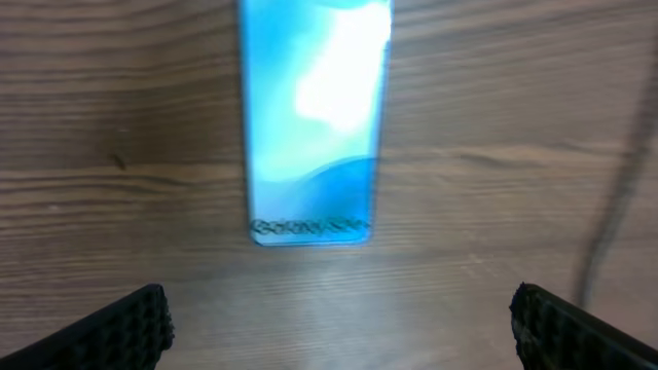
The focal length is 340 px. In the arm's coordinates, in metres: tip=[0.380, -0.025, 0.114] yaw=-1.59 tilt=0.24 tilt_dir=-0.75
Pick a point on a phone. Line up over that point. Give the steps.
Phone: pixel (314, 41)
Where the gripper would land: (299, 191)
Offset right in the image: about 0.008 m
Offset up in the image: about 0.083 m
Image right, in the arm's axes = (cos(yaw), sin(yaw)) = (cos(-1.59), sin(-1.59)) = (-0.019, -1.000)
Image up, in the arm's axes = (-sin(yaw), cos(yaw)) = (1.000, -0.019)
Move = offset right * image right + offset up * image up = 0.008 * (-0.019, -1.000) + 0.083 * (1.000, -0.019) = (0.083, -0.010) m
Target = tip + move = (0.380, -0.025) + (0.083, -0.010) = (0.463, -0.035) m
Distance to move = sqrt(0.083^2 + (-0.010)^2) = 0.084 m
Lined up before moving (within 0.02 m)? 0.084 >= 0.02, so no
